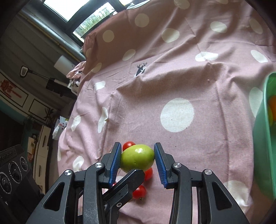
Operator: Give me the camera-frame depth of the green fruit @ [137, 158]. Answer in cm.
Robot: About 11.0 cm.
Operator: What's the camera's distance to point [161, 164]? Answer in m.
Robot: About 0.083 m.
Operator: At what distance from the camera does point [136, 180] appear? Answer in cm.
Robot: About 8.6 cm.
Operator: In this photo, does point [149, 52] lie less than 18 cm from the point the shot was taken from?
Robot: No.
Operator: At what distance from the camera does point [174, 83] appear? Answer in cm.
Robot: About 20.8 cm.
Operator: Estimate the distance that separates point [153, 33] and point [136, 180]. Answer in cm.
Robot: About 46.5 cm.
